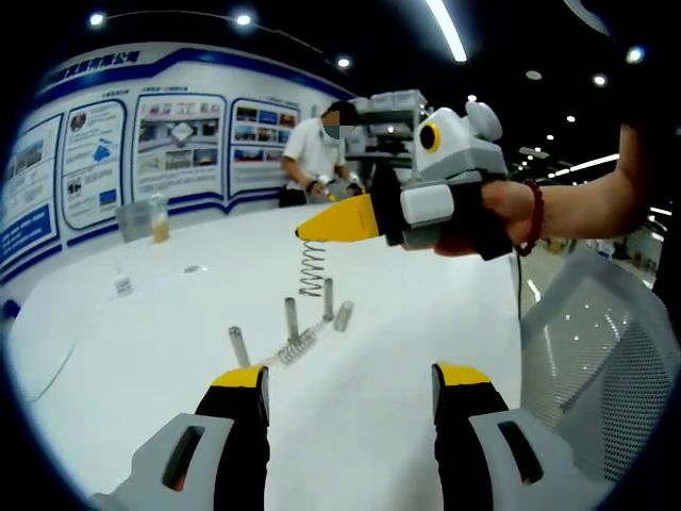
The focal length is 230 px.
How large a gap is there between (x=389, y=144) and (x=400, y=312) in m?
2.342

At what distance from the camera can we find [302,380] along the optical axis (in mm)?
196

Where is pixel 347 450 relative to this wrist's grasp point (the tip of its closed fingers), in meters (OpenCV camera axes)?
(-0.003, 0.086, 0.012)

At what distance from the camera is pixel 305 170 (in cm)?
150.2

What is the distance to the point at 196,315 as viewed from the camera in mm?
273

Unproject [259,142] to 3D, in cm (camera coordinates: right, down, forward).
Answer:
(-96.5, -131.7, 212.5)

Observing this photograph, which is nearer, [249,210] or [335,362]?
[335,362]

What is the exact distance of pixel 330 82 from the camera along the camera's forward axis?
260.1cm

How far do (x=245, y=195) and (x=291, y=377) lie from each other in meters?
2.418

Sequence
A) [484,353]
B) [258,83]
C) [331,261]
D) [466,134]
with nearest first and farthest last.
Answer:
[466,134]
[484,353]
[331,261]
[258,83]

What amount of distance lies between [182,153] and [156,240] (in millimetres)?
1502

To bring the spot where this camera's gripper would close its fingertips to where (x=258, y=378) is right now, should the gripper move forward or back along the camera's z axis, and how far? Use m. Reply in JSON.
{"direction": "back", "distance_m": 0.027}

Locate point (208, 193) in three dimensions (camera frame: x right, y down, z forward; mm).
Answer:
(-1360, -666, 1854)

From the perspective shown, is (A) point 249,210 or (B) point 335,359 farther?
(A) point 249,210

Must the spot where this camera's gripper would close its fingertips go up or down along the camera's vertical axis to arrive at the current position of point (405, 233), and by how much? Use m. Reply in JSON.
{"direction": "up", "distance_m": 0.077}

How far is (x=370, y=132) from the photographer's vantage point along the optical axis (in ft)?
11.762

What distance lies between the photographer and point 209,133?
1.627 metres

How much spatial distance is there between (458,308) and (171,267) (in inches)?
23.75

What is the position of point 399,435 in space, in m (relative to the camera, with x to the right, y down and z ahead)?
(0.043, 0.142, 0.139)

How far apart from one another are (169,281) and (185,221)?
1866 millimetres

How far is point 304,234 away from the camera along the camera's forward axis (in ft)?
0.449

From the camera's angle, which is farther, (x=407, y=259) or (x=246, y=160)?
(x=246, y=160)

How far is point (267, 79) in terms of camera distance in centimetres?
186.0

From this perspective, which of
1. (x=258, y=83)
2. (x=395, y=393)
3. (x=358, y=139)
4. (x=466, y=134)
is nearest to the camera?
(x=466, y=134)

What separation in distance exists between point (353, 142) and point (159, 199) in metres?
2.496

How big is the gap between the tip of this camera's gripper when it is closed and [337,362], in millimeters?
119

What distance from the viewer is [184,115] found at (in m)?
1.336
